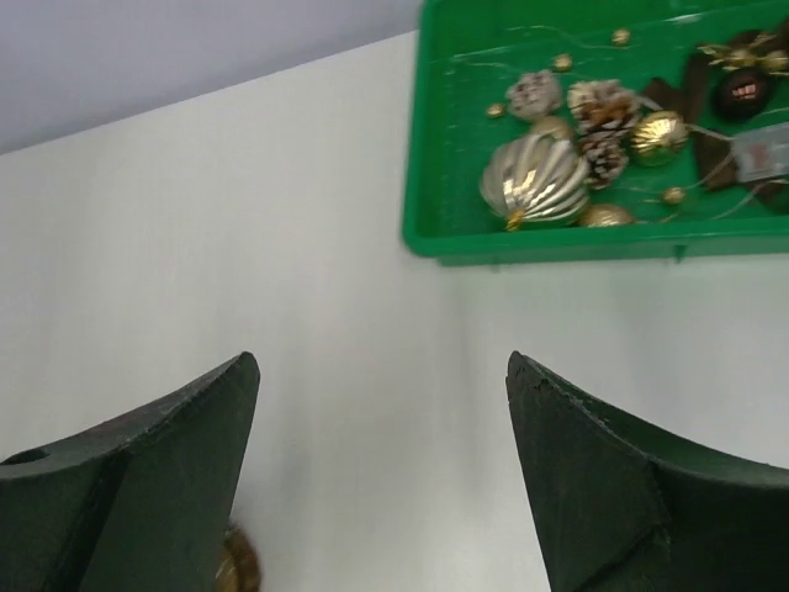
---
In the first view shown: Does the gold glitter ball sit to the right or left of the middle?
right

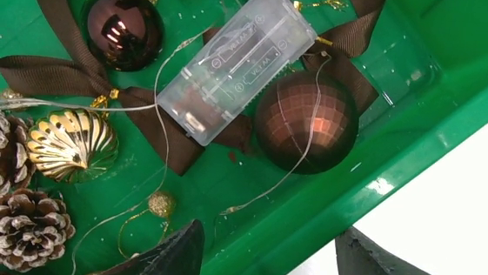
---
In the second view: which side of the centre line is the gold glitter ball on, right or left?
left

